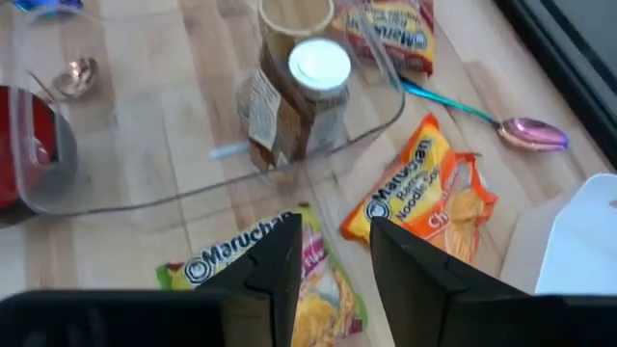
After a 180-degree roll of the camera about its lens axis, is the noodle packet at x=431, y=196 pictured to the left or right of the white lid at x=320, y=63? left
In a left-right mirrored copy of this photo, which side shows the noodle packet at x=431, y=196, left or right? left
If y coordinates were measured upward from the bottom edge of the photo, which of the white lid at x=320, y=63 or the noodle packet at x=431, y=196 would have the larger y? the white lid
